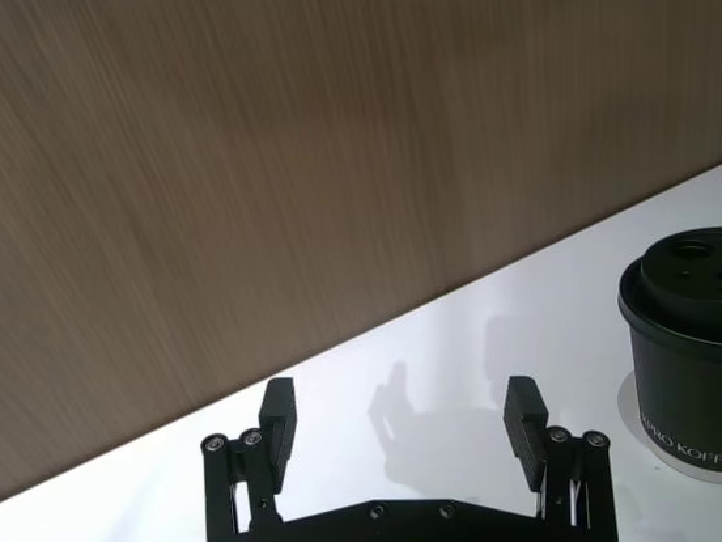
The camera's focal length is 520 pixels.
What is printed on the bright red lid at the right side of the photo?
The lid is black, not red.
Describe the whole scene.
A black two-fingered gripper reaches in from the bottom edge over a glossy white surface, with its fingers apart and nothing between them. A dark takeaway coffee cup with a black lid stands at the right, partly cut off by the edge of the photo. A brown wood-grain panel fills the upper part of the view, and faint shadows fall on the white surface.
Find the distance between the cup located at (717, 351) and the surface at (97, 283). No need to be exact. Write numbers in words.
thirty-four centimetres
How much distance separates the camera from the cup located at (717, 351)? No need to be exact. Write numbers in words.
nineteen centimetres
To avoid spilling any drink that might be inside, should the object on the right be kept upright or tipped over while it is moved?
Upright
